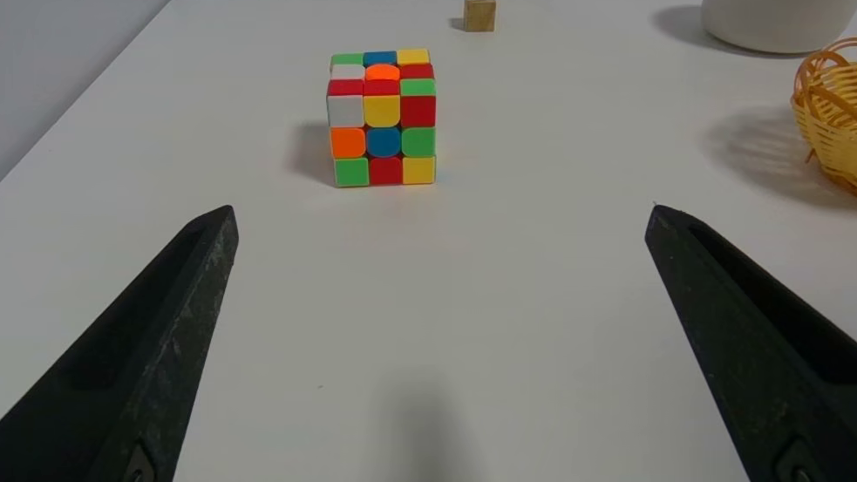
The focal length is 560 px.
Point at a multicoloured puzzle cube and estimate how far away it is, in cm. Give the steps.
Position in the image: (382, 81)
Endpoints: (379, 52), (384, 184)
Size in the image = sqrt((384 - 379)^2 + (184 - 52)^2) = 132 px
True size ≈ 7.3 cm
Distance from the camera = focal length * true size / size in the image = 560 * 7.3 / 132 = 31.0 cm
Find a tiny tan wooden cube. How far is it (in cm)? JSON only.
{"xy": [479, 16], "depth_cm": 48.6}
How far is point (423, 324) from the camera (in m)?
0.237
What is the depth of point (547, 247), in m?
0.272
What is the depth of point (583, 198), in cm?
30.4
